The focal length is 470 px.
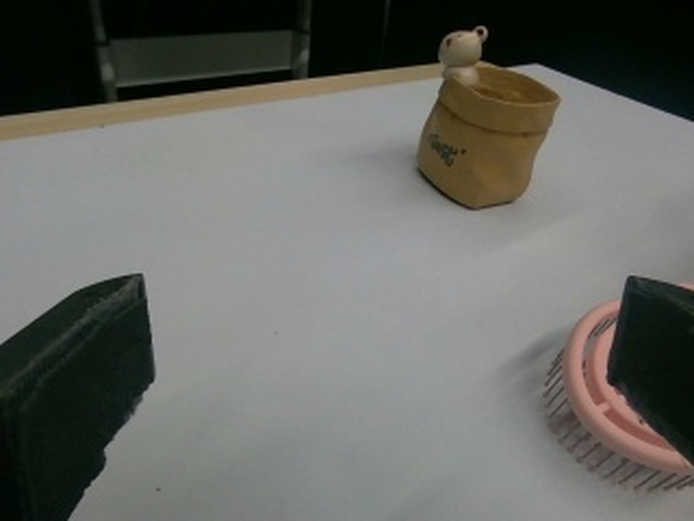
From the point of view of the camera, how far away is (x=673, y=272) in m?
0.306

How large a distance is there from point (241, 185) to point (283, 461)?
200mm

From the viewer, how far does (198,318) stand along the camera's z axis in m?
0.225

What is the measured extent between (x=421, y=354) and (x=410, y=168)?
19.0 cm

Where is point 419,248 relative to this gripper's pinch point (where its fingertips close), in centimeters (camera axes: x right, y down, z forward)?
(3.7, -1.5, 17.8)

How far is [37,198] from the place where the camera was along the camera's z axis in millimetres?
281

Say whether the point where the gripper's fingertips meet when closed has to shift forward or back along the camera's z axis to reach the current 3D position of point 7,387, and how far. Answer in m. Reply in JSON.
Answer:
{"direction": "back", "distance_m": 0.063}

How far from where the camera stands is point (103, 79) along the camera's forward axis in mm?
1444

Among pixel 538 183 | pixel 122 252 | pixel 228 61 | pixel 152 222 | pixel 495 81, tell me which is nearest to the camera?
pixel 122 252

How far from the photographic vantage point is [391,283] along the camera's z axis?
10.34 inches

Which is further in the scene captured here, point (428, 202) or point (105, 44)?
point (105, 44)

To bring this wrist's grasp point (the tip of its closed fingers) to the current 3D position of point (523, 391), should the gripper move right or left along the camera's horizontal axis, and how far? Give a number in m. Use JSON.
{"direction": "right", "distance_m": 0.073}

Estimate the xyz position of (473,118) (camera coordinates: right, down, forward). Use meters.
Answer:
(0.080, -0.090, 0.300)

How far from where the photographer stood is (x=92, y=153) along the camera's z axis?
0.331 metres

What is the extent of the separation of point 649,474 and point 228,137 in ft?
1.112

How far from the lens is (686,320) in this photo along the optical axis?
0.071 metres

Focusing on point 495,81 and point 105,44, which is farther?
point 105,44

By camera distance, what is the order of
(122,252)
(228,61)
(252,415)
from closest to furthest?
(252,415) → (122,252) → (228,61)

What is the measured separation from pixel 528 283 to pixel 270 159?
0.203 meters

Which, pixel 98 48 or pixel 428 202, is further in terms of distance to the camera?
pixel 98 48

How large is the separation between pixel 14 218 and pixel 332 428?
22.1 cm

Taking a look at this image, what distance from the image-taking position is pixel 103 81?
144.8cm

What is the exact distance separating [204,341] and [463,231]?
0.181 meters

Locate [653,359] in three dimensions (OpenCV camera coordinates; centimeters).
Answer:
(5.0, 1.6, 7.7)

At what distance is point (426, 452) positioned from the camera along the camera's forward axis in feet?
0.608

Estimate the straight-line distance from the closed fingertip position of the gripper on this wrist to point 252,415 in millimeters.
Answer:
103

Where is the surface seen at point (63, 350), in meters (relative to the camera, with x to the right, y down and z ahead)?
(-0.037, 0.012, 0.060)
